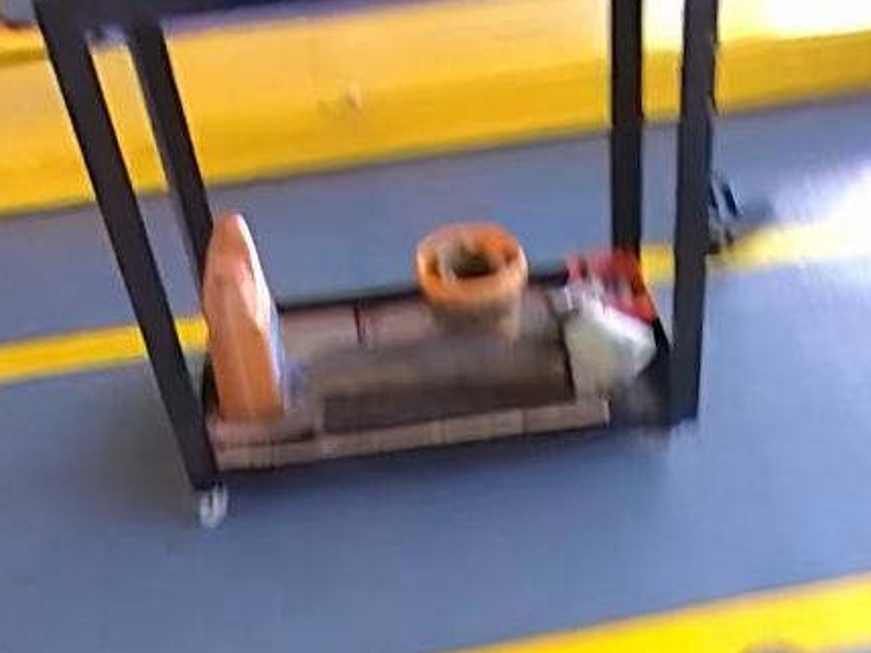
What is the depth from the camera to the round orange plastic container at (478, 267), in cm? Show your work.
Opposite edges: (415, 269), (529, 269)
Real span parallel to the image plane: about 18.6 cm
Span in the image = 529 - 415 = 114 px
Focal length: about 1160 px
Depth = focal length * real span / span in the image = 1160 * 18.6 / 114 = 189.3 cm
